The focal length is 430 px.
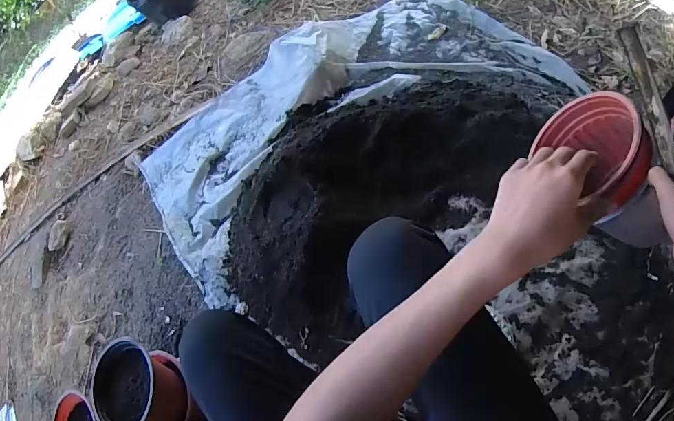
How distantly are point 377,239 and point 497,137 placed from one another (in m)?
0.72

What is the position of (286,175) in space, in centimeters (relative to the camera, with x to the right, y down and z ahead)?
(-12.4, -8.5, 101.8)

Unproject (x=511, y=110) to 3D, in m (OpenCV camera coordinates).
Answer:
(0.469, -0.297, 1.104)

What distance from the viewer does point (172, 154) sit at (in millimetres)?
1385

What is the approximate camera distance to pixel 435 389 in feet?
1.39

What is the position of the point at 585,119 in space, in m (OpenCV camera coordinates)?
(0.325, -0.139, 0.502)

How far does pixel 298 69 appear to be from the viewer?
128.5 cm

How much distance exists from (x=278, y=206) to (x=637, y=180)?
77.9 centimetres

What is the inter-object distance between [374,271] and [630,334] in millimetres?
703

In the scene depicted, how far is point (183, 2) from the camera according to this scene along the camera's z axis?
1777mm

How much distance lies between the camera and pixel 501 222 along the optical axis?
350 mm

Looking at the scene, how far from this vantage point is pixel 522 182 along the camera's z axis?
36.3cm

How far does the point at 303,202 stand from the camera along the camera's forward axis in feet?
3.23

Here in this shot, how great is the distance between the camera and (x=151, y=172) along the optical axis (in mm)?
1367

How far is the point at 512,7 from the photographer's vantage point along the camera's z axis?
133.7cm
